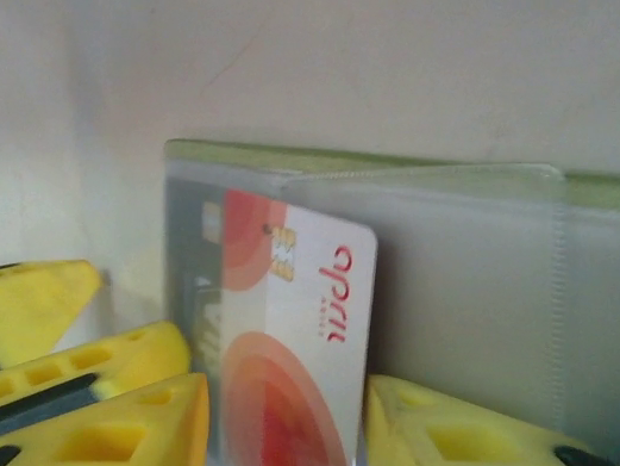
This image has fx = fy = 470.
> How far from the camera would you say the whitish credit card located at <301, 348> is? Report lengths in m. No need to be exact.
Approx. 0.11 m
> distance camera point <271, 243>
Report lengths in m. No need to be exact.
Approx. 0.11 m
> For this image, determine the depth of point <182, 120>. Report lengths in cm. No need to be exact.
Approx. 16 cm
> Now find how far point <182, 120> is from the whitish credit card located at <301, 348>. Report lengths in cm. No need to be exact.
Approx. 9 cm
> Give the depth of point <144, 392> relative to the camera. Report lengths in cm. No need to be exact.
Approx. 8 cm
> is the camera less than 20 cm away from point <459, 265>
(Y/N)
Y
